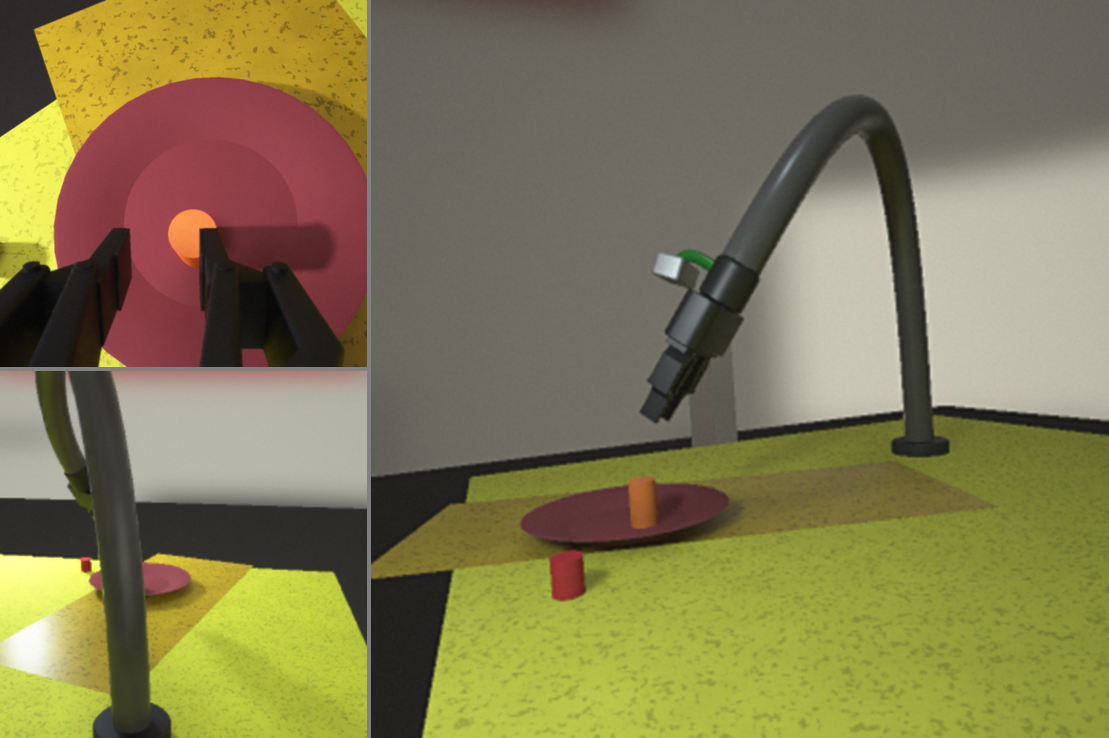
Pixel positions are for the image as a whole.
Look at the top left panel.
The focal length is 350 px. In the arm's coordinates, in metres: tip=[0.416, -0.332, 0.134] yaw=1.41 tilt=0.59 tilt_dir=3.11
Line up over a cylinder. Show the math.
Cylinder: pixel (188, 234)
Spot straight below the gripper: (190, 278)
Error right in the picture ~ 0.003 m
Error up in the picture ~ 0.022 m
Picture right, in the arm's axes = (cos(yaw), sin(yaw)) = (cos(1.41), sin(1.41)) = (0.160, 0.987)
Picture up, in the arm's axes = (-sin(yaw), cos(yaw)) = (-0.987, 0.160)
Move = error right * picture right + error up * picture up = 0.003 * (0.160, 0.987) + 0.022 * (-0.987, 0.160) = (-0.021, 0.006) m
Goal = tip + move = (0.416, -0.332) + (-0.021, 0.006) = (0.395, -0.326) m
Distance to move = sqrt((-0.021)**2 + 0.006**2) = 0.022 m
Already lined up (within 0.02 m)? 0.022 >= 0.02, so no
